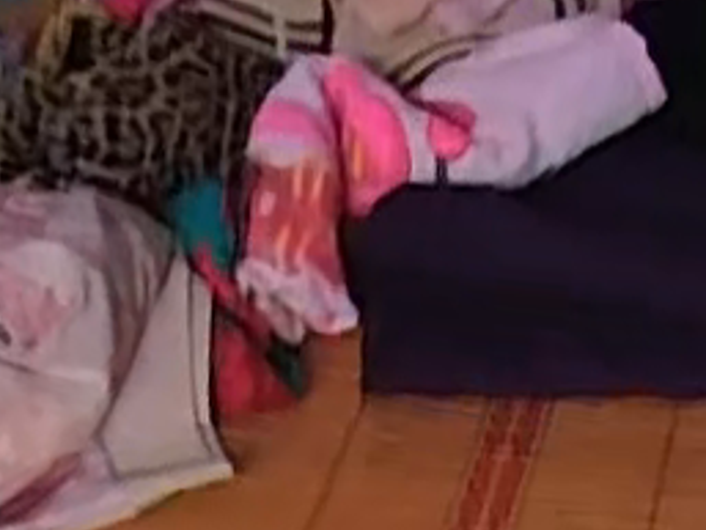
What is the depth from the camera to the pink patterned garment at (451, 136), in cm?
86.1
